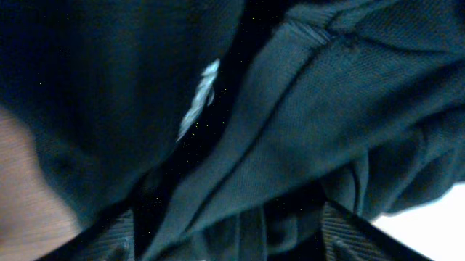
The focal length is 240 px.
The gripper's remaining advance to be level with the black jacket is 0.015 m.
The sideways correction needed to align the end effector with the black jacket is 0.040 m right.
To aim directly at the black jacket, the end effector must shift, in its own camera frame, up.
